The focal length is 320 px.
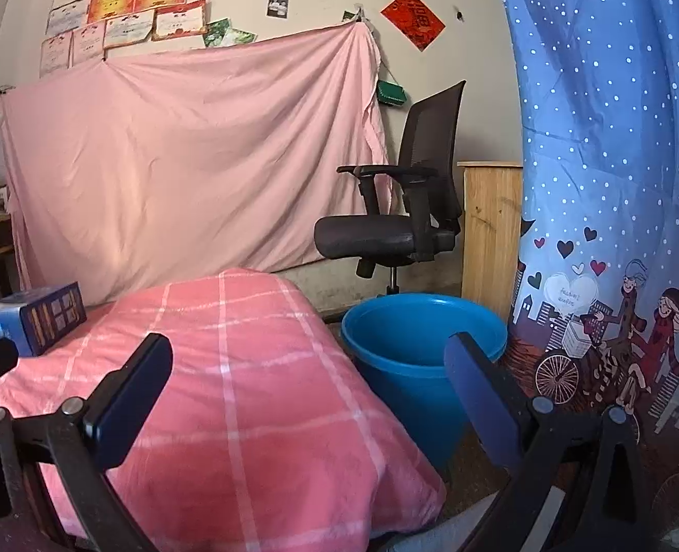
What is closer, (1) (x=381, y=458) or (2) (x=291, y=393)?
(1) (x=381, y=458)

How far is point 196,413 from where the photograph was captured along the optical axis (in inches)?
9.50

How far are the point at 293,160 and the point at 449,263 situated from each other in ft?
3.38

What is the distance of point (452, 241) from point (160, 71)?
1.36 m

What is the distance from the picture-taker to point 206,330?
1.239 feet

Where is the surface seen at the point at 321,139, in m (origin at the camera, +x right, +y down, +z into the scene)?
(-0.071, -0.599, 1.311)

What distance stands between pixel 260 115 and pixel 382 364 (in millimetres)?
1203

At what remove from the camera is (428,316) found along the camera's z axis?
1.937ft

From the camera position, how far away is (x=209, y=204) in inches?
49.06

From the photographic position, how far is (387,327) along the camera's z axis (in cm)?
58.1

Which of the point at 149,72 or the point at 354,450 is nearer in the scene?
the point at 354,450

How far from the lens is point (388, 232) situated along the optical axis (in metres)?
0.94

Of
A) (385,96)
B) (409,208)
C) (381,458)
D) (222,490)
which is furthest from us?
(385,96)

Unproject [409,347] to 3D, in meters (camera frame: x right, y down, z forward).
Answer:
(0.137, 0.140, 0.602)

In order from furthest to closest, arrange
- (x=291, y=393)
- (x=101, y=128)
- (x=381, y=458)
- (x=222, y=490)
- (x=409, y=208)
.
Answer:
(x=101, y=128) > (x=409, y=208) > (x=291, y=393) > (x=381, y=458) > (x=222, y=490)

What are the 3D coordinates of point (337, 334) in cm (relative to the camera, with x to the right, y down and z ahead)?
(-0.8, 25.1, 135.9)

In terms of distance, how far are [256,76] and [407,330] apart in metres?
1.22

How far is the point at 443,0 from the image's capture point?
4.358 feet

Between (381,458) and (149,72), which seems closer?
(381,458)

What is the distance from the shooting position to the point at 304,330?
38.2 cm

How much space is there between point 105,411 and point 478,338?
1.765ft

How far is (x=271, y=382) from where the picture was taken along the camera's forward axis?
288 mm

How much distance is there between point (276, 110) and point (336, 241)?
0.74 m
